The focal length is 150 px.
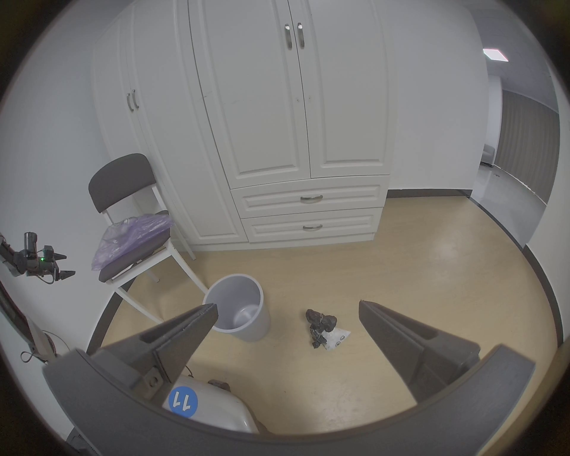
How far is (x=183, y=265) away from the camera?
0.608 metres

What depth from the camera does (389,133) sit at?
0.521m

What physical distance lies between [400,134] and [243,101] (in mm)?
1207

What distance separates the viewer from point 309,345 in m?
0.528

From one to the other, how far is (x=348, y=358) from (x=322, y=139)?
883mm

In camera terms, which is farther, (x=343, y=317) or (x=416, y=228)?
(x=416, y=228)

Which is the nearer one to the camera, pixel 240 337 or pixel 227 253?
pixel 240 337

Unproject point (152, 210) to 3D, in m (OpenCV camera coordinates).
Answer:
(-0.876, -0.123, 0.824)

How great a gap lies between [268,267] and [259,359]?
481 mm

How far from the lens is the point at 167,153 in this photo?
61.0 centimetres

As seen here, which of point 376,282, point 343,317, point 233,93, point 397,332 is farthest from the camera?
point 376,282

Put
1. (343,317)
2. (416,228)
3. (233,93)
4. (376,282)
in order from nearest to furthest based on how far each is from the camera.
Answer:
(233,93) < (343,317) < (376,282) < (416,228)

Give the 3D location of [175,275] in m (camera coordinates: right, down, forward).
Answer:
(-0.762, 0.324, 0.905)

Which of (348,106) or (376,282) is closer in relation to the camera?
(348,106)

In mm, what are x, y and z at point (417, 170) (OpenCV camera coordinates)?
(1229, -535, 1095)

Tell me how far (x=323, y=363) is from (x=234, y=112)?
104.6 centimetres

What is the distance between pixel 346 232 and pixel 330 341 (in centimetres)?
59.1

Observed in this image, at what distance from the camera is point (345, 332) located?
50.5 centimetres

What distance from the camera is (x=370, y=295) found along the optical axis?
0.652 m

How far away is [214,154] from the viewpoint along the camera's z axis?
2.054ft

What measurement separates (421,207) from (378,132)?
105.8 centimetres

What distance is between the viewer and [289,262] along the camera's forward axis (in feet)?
2.940

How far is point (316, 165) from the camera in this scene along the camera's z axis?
0.649 metres
